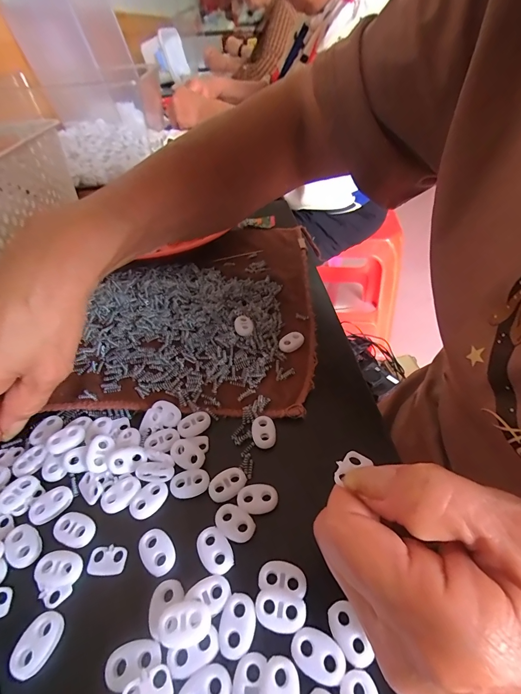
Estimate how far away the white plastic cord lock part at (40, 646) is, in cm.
14.6
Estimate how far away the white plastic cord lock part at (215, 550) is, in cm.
16.7
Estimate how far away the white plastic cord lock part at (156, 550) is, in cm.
16.9
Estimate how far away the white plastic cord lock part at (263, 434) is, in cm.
21.3
